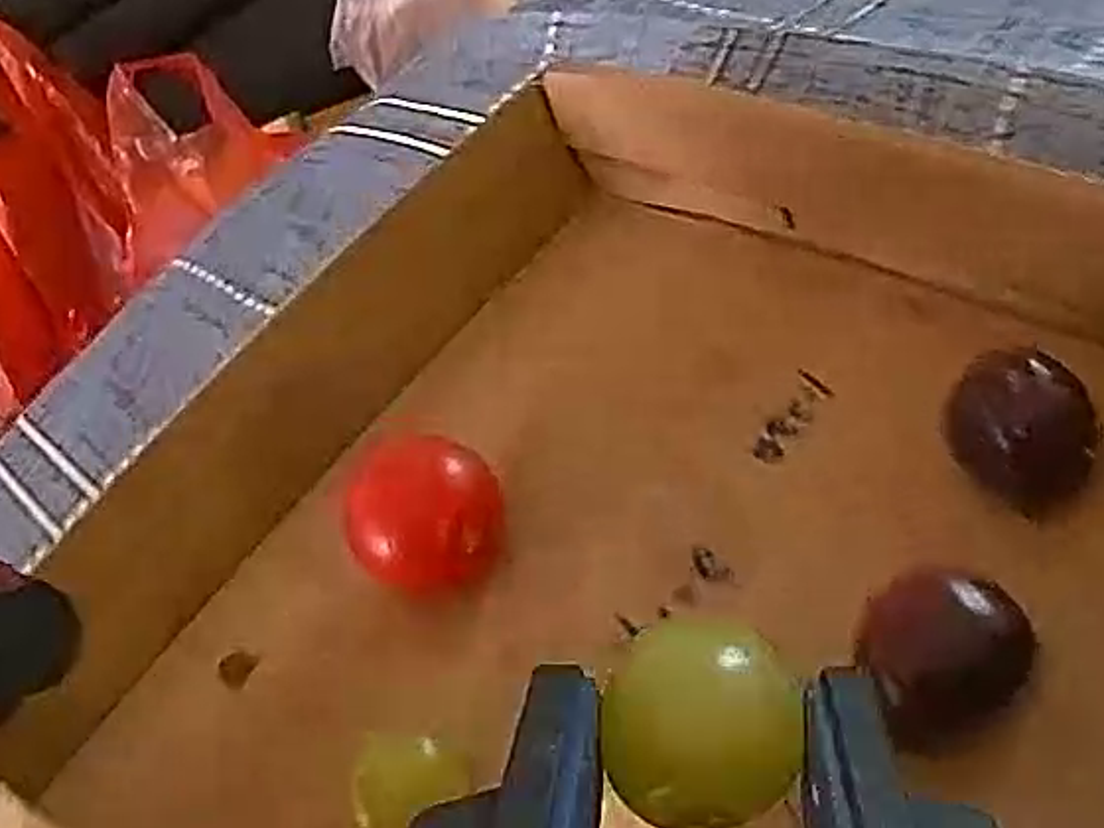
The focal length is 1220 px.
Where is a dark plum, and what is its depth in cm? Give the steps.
Location: (947, 653)
Endpoints: (905, 574), (990, 721)
Size in pixels = √((990 - 905)² + (721 - 574)²) = 170 px
True size ≈ 2.7 cm
Depth = focal length · true size / size in pixels = 1220 · 2.7 / 170 = 19.4 cm
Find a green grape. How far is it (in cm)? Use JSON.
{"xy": [700, 722], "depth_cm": 11.3}
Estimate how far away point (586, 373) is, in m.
0.28
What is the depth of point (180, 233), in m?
0.76
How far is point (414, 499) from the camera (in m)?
0.23
